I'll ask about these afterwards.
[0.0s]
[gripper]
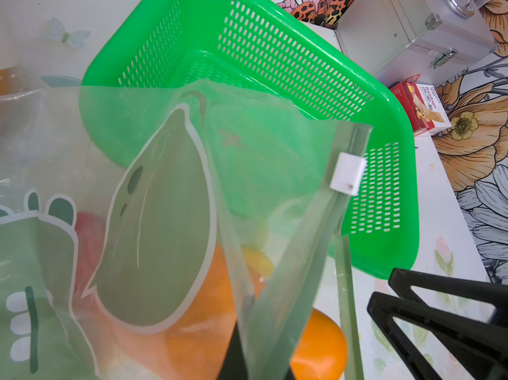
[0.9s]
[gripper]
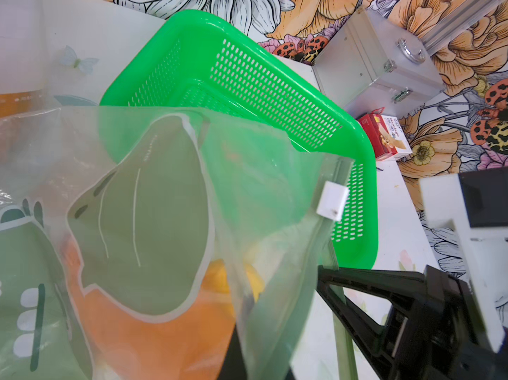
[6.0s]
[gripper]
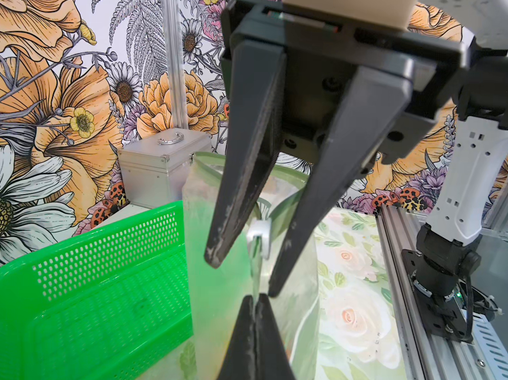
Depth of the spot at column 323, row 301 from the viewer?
47.0 cm

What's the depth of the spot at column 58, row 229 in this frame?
55.2 cm

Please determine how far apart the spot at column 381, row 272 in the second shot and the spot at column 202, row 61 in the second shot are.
36.1 cm

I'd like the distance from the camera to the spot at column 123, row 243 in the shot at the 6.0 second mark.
48.5 cm

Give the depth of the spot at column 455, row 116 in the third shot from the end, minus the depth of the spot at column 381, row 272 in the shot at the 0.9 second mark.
38.3 cm

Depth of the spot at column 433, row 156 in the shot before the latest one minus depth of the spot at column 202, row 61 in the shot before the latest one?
26.3 cm

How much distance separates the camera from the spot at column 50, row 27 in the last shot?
45.4 cm

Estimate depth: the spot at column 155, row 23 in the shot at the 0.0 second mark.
23.2 cm

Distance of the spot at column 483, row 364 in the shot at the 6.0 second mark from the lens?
38.4 cm

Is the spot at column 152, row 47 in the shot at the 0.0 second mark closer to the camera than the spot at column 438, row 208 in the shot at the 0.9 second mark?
No

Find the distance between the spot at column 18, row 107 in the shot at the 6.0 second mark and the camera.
43.4 cm

